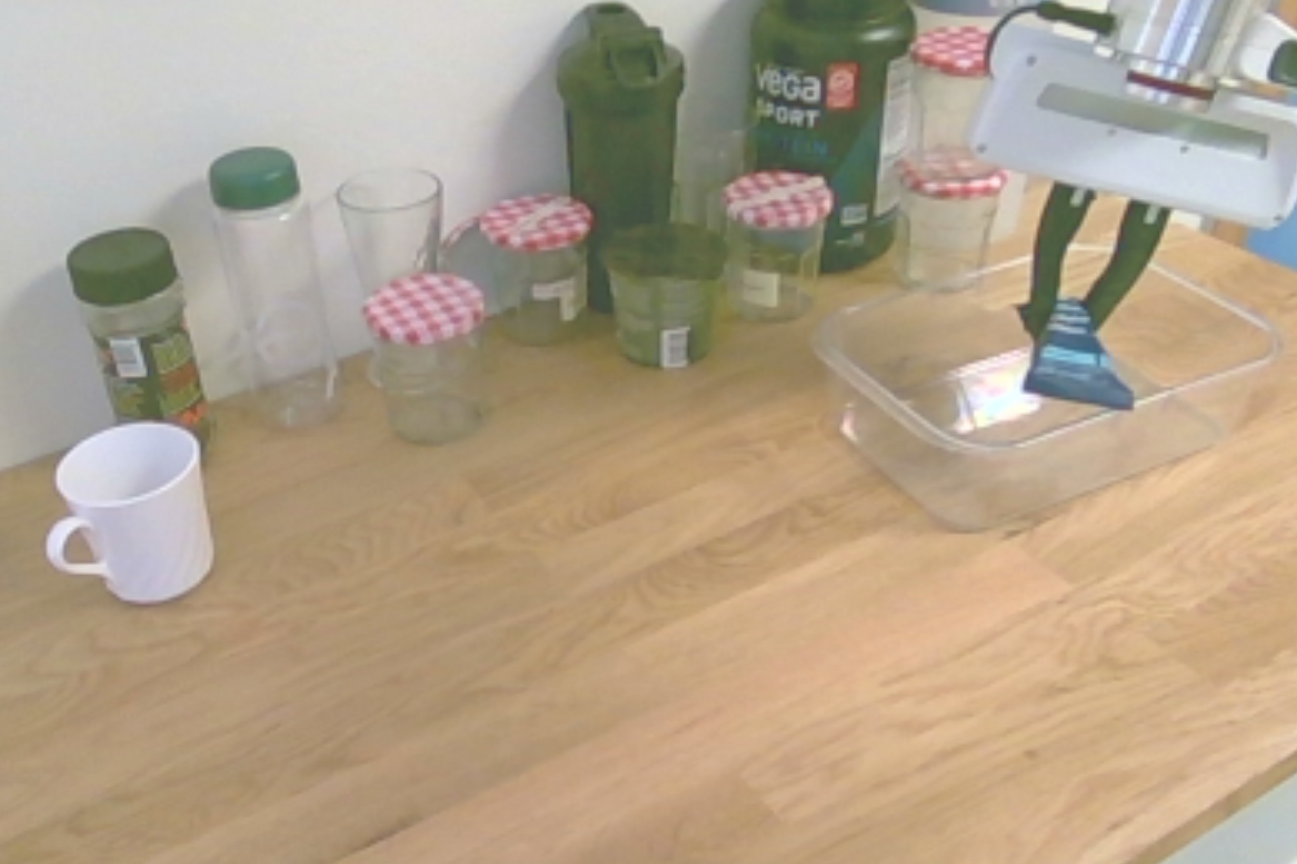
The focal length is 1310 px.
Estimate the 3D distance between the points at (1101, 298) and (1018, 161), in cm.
10.7
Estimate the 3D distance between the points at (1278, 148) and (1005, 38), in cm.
17.1
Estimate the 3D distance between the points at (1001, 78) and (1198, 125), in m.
0.119
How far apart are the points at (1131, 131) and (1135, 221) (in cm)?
5.7
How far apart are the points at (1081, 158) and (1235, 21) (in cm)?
10.3
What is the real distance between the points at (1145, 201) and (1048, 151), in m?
0.070
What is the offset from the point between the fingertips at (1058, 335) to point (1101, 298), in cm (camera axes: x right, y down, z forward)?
1.7, -2.0, -2.4
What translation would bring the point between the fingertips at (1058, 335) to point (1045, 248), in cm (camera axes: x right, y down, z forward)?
-1.8, -5.2, -2.3
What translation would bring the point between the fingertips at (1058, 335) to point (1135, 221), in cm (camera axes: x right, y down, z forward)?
2.8, -6.4, -4.5
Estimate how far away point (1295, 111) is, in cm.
74.9
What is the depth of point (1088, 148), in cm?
77.6
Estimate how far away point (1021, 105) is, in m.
0.770
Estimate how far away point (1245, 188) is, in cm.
77.6
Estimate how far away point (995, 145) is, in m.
0.781
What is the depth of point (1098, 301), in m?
0.821
